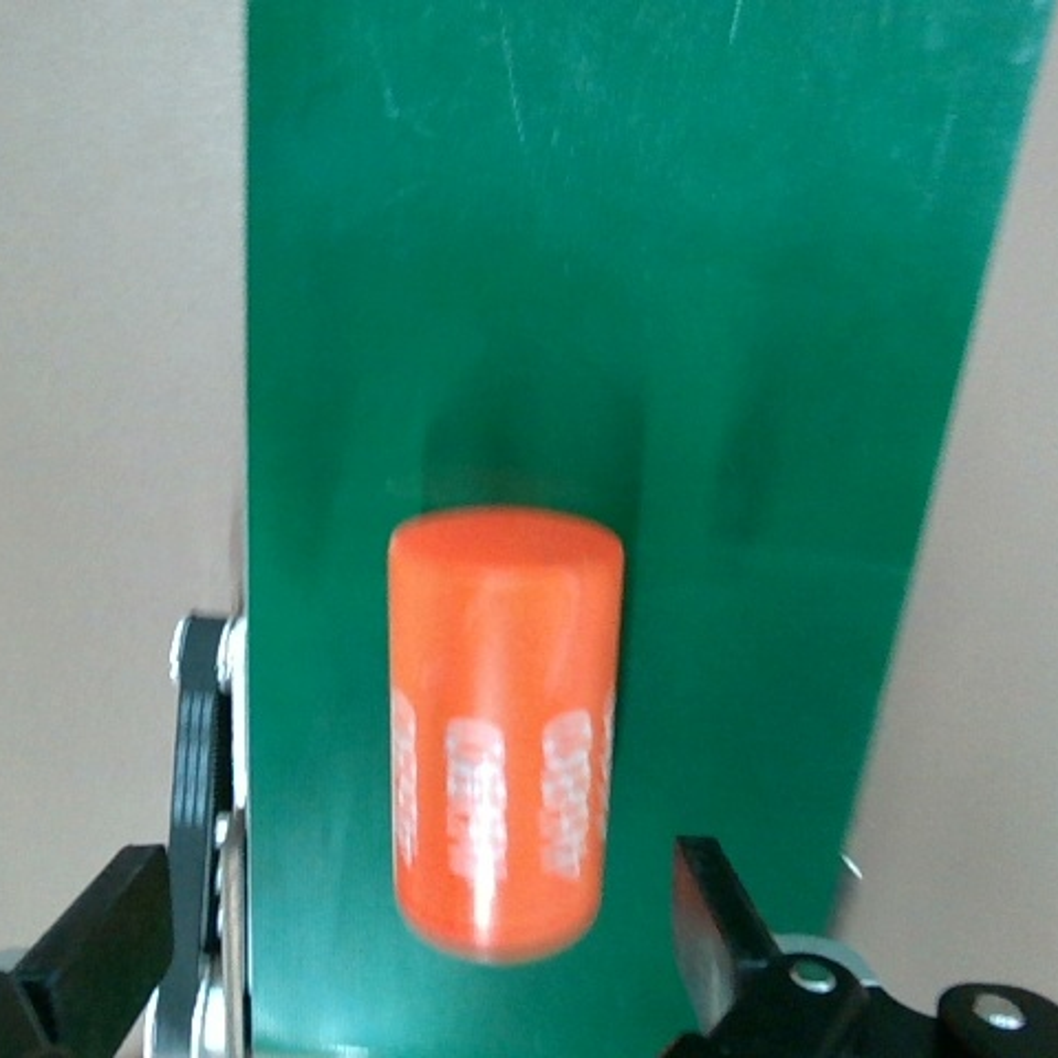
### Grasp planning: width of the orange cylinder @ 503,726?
45 millimeters

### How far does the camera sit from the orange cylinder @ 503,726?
158 millimeters

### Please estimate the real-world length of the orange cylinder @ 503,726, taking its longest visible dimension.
93 millimeters

